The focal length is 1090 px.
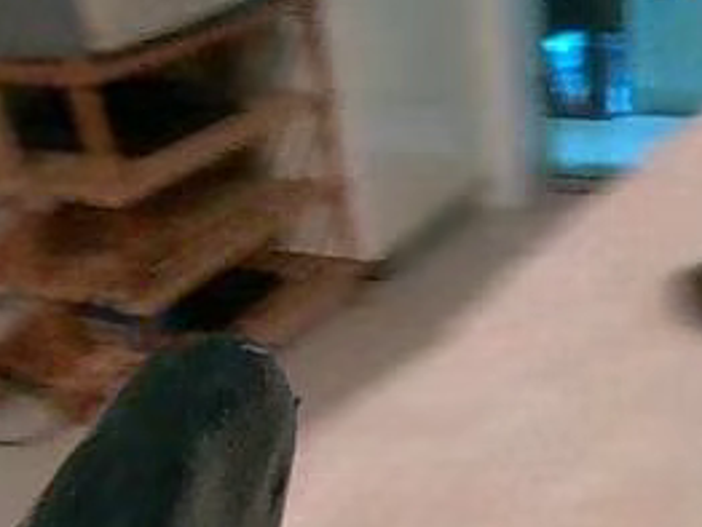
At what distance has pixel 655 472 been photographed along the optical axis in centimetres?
25.1

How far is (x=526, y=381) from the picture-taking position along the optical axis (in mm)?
303

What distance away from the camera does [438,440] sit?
0.283m

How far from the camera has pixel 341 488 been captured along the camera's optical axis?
0.269 m

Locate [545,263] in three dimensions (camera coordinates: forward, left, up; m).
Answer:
(0.373, -0.068, 0.000)

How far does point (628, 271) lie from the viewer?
355 mm

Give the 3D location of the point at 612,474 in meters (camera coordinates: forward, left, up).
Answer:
(0.254, -0.063, -0.051)

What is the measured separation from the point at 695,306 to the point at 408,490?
0.389 ft

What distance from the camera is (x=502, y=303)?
351mm

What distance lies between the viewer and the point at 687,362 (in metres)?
0.296

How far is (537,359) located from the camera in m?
0.313

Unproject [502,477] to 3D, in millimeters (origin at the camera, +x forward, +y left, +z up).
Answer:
(262, -37, -52)

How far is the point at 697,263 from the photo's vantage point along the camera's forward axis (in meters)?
0.351
